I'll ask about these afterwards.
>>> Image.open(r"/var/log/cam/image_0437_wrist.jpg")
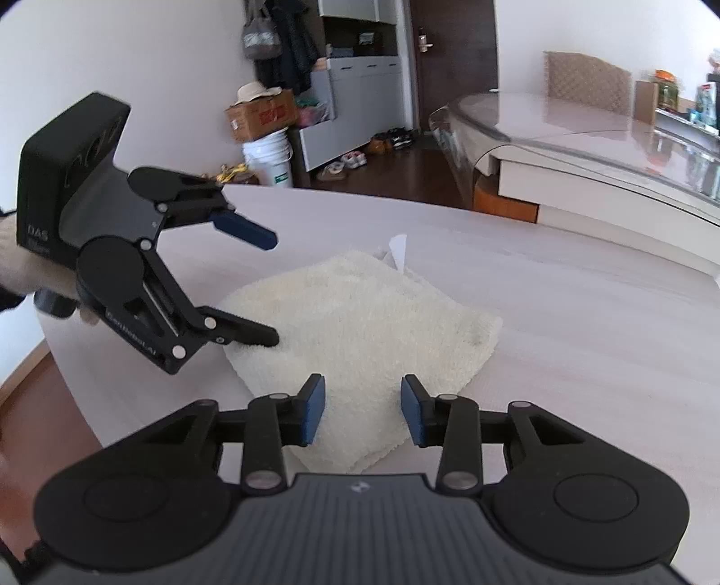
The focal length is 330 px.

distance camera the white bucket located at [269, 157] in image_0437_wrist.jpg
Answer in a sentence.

The range from the camera to the white bucket located at [269, 157] in image_0437_wrist.jpg is 1.92 metres.

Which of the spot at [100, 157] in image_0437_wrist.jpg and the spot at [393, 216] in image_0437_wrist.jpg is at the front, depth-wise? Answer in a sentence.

Looking at the spot at [100, 157] in image_0437_wrist.jpg and the spot at [393, 216] in image_0437_wrist.jpg, what sits nearer the lens is the spot at [100, 157] in image_0437_wrist.jpg.

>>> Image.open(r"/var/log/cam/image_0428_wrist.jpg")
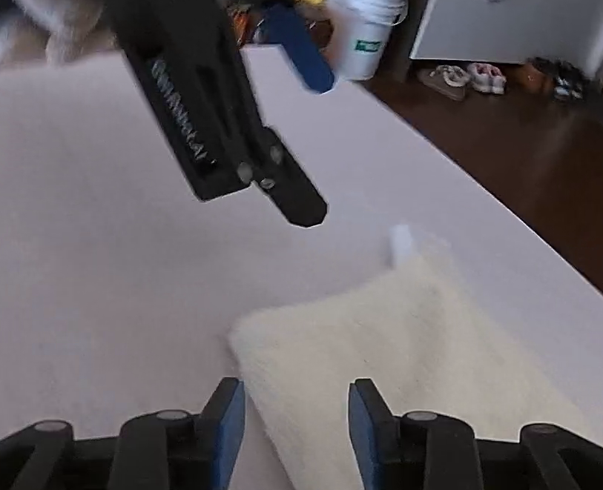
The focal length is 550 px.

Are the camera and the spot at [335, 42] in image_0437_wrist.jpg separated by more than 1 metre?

Yep

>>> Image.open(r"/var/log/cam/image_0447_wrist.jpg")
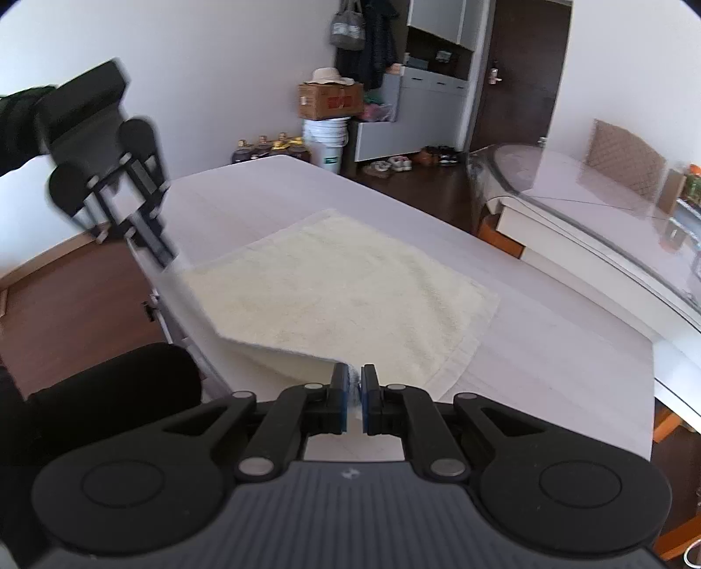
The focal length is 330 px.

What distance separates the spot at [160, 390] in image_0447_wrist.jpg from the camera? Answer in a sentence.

The camera is separated from the spot at [160, 390] in image_0447_wrist.jpg by 0.40 metres.

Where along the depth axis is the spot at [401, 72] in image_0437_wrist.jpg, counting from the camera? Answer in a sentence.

Looking through the camera, the spot at [401, 72] in image_0437_wrist.jpg is about 2.74 metres away.

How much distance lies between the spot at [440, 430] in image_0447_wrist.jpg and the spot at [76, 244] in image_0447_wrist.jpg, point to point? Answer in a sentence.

The real-world distance between the spot at [440, 430] in image_0447_wrist.jpg and the spot at [76, 244] in image_0447_wrist.jpg is approximately 2.16 metres.

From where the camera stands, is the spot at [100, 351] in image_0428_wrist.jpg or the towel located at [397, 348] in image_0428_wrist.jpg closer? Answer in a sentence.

Of the spot at [100, 351] in image_0428_wrist.jpg and the towel located at [397, 348] in image_0428_wrist.jpg, the camera is closer to the spot at [100, 351] in image_0428_wrist.jpg.

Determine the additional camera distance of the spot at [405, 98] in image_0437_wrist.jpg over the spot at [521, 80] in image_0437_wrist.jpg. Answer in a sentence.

The depth of the spot at [405, 98] in image_0437_wrist.jpg exceeds that of the spot at [521, 80] in image_0437_wrist.jpg by 1.68 metres.

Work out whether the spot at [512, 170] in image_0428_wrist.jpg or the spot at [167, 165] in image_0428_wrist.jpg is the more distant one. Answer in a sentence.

Between the spot at [512, 170] in image_0428_wrist.jpg and the spot at [167, 165] in image_0428_wrist.jpg, the one lying at greater depth is the spot at [512, 170] in image_0428_wrist.jpg.

